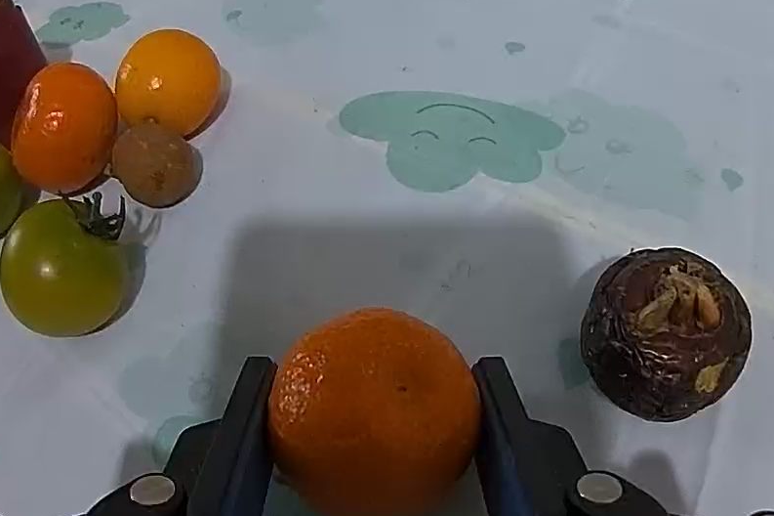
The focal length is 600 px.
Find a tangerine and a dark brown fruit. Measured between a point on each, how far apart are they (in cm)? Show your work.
Tangerine: pixel (374, 403), depth ≈ 9.3 cm
Dark brown fruit: pixel (667, 327), depth ≈ 10.7 cm
Difference in the image plane ≈ 5.8 cm
Depth difference = 10.7 - 9.3 = 1.4 cm
Straight-line distance = sqrt(difference in the image plane^2 + depth difference^2) = sqrt(5.8^2 + 1.4^2) = 6.0 cm
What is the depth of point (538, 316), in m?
0.137
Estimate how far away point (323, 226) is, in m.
0.163
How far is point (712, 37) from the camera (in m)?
0.202
